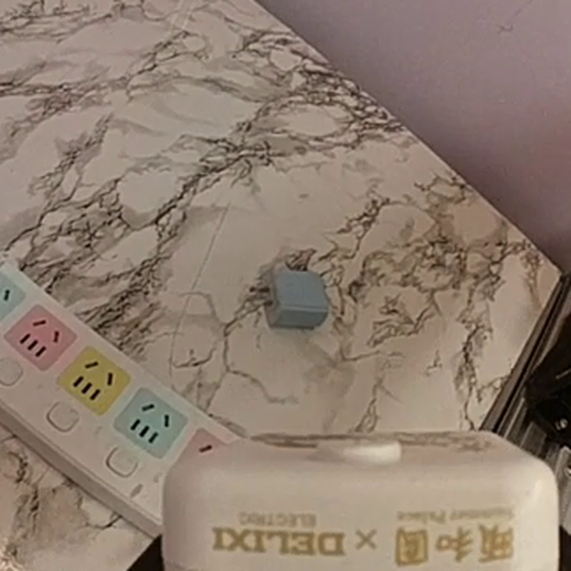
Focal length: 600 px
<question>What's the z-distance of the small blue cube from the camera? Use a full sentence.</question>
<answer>The small blue cube appears at a camera distance of 17.4 inches.</answer>
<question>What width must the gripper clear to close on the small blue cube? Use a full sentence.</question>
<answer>To fit around the small blue cube, the fingers should spread 1.8 inches.</answer>
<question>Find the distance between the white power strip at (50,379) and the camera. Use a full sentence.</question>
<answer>From the lens, the white power strip at (50,379) is about 12.0 inches away.</answer>
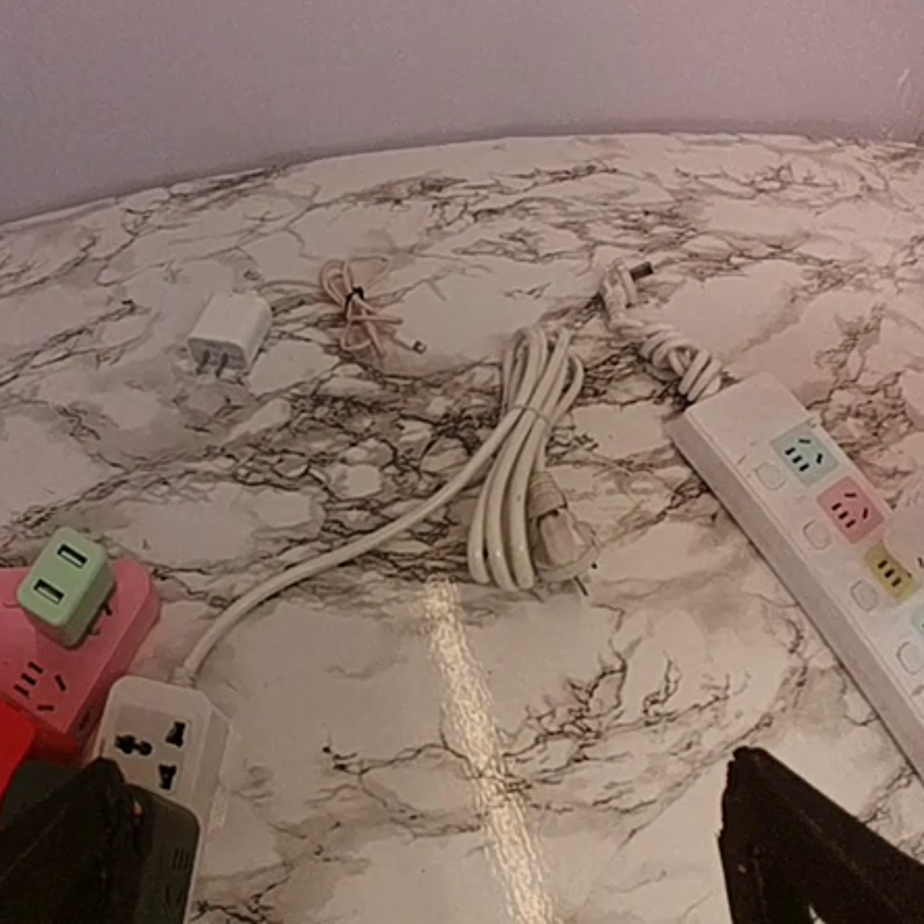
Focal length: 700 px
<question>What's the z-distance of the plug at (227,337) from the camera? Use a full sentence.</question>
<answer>The plug at (227,337) appears at a camera distance of 16.1 inches.</answer>
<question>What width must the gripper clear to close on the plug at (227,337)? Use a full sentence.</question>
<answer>To fit around the plug at (227,337), the fingers should spread 1.9 inches.</answer>
